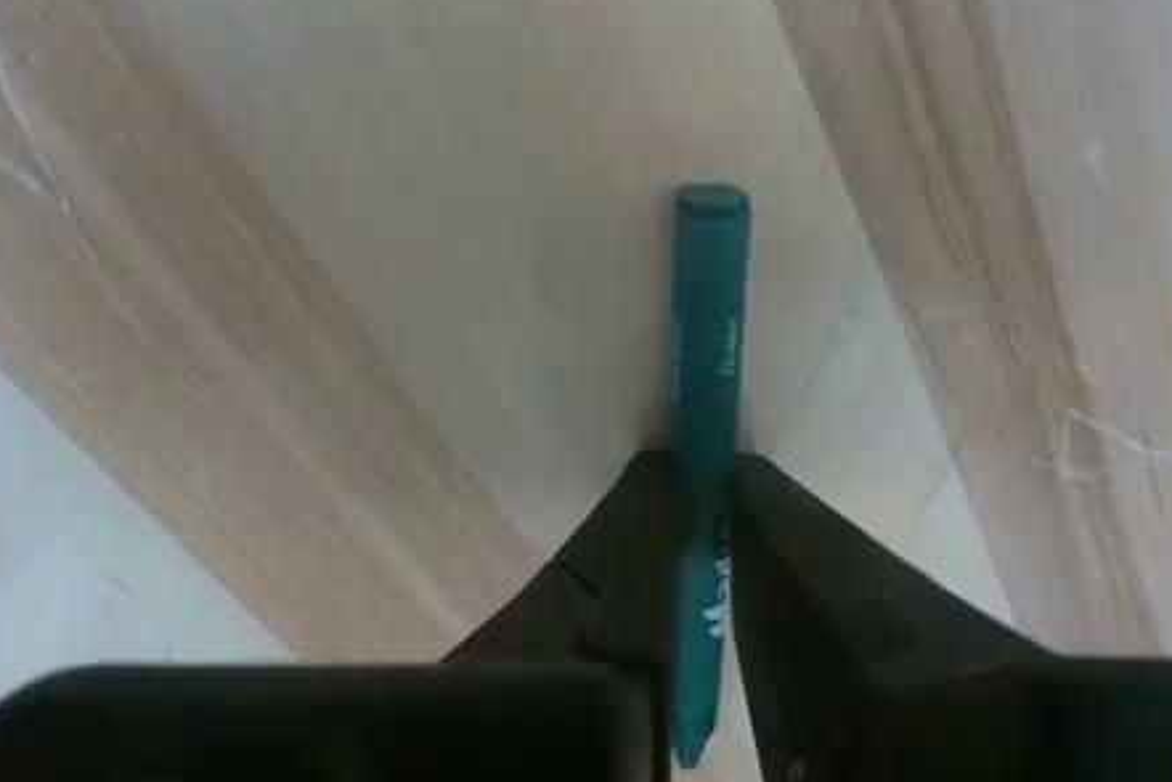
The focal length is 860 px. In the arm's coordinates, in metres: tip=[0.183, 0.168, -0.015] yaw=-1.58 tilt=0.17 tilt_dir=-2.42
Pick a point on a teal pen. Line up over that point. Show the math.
Teal pen: pixel (711, 335)
Spot straight below the gripper: (692, 485)
Gap right in the picture: about 0.000 m
Gap up in the picture: about 0.024 m
Picture right, in the arm's axes = (cos(yaw), sin(yaw)) = (cos(-1.58), sin(-1.58)) = (-0.009, -1.000)
Picture up, in the arm's axes = (-sin(yaw), cos(yaw)) = (1.000, -0.009)
Move = gap right * picture right + gap up * picture up = 0.000 * (-0.009, -1.000) + 0.024 * (1.000, -0.009) = (0.024, 0.000) m
Target = tip + move = (0.183, 0.168) + (0.024, 0.000) = (0.207, 0.168) m
Distance to move = sqrt(0.024^2 + 0.000^2) = 0.024 m
Lined up before moving (within 0.02 m)? 0.024 >= 0.02, so no
